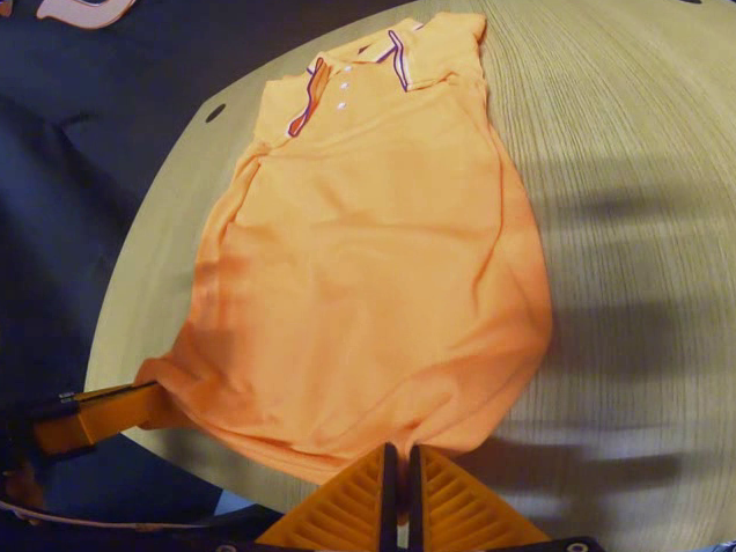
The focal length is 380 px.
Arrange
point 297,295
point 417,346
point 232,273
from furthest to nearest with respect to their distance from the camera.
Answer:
1. point 232,273
2. point 297,295
3. point 417,346

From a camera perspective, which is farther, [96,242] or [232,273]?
[96,242]

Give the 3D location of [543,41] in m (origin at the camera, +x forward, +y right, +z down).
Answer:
(0.263, 0.161, -0.263)

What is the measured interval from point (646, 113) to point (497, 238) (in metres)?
0.159

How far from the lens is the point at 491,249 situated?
0.611 feet

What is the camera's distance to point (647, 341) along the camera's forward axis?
0.435 ft

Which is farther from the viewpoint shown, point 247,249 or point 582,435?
point 247,249

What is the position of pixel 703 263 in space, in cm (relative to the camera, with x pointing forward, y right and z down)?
(13.0, 16.5, -1.1)

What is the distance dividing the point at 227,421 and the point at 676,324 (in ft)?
0.843

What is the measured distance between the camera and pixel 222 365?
0.240 meters

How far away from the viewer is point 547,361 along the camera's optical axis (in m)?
0.154

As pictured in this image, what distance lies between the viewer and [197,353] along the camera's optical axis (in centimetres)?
25.7

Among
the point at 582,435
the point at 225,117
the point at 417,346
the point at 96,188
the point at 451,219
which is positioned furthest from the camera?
the point at 96,188

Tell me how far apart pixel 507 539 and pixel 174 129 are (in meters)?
1.028

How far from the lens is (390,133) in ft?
0.889

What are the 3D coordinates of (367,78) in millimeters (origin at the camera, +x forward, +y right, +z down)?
(352, -5, -243)

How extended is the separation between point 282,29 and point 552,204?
2.208 feet

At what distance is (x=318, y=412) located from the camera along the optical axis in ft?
0.622

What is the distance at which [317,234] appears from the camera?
24.7 centimetres

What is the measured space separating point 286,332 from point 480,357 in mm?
123

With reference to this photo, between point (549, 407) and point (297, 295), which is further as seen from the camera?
point (297, 295)

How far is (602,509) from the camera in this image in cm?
10.7

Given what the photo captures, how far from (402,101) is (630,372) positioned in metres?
0.290
